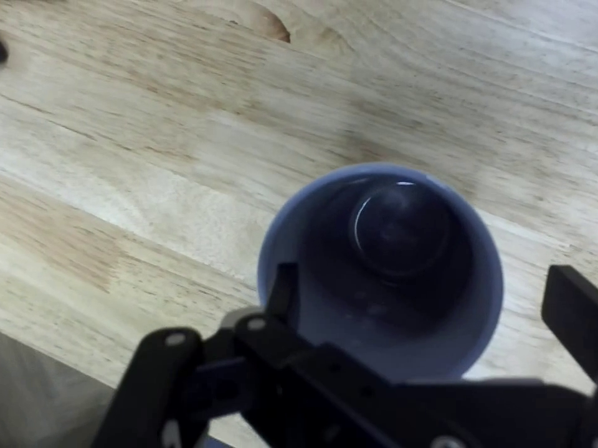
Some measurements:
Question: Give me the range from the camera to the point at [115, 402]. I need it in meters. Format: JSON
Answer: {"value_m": 0.091}

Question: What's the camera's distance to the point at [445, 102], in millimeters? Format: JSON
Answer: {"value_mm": 256}

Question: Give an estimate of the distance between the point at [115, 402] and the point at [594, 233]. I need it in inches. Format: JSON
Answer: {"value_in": 10.0}

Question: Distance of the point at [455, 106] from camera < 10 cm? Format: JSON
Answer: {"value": false}

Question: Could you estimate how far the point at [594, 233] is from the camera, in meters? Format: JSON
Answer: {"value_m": 0.243}

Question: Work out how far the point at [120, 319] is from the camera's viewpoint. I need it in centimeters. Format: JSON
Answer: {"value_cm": 34.4}

